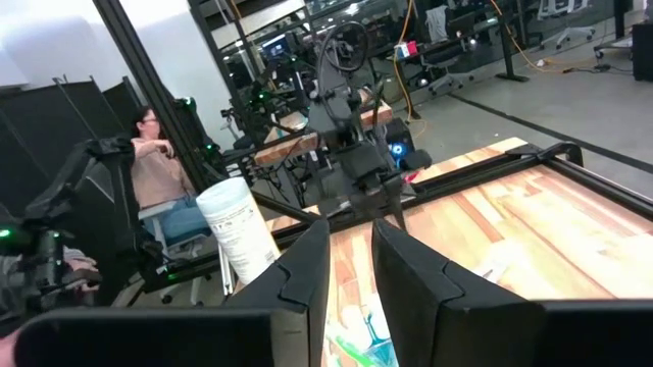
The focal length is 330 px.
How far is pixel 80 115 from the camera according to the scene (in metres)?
2.757

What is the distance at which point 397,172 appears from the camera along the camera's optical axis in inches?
19.55

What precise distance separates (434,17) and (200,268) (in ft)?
12.772

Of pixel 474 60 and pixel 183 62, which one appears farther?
pixel 474 60

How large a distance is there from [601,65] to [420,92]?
1956 millimetres

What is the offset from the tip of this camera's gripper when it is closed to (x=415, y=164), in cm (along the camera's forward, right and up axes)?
(40.4, 13.1, 4.5)

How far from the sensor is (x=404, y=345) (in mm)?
84

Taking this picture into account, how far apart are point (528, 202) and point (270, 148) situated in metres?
1.401

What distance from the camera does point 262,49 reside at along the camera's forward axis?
3.561 meters

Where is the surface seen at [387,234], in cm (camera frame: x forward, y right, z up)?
(9.6, 1.8, -1.5)

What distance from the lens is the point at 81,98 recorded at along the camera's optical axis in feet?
9.294

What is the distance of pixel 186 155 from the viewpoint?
2.327 ft

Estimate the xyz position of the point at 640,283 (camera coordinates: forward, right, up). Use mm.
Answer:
(405, 390, -127)

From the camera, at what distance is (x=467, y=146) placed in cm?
279.6

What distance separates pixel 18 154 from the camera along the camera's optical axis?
2.242 metres

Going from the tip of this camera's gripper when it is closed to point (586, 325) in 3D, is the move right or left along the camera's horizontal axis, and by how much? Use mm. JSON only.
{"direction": "right", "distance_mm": 17}

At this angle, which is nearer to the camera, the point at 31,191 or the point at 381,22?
the point at 31,191

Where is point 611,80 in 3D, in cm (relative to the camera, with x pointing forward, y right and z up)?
(289.0, 253.7, 89.7)

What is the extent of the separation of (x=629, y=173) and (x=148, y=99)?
7.514 feet

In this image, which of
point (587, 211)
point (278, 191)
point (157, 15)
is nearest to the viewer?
point (587, 211)

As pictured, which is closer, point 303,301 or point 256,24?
point 303,301

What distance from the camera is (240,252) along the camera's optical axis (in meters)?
0.670

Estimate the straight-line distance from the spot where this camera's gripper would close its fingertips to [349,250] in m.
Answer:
0.598

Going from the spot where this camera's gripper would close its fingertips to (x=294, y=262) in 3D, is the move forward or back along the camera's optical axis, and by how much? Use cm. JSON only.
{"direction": "back", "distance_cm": 3.4}

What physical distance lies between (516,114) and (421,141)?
861 millimetres

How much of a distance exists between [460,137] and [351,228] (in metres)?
2.575

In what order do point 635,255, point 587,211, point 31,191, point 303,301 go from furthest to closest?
point 31,191
point 587,211
point 635,255
point 303,301
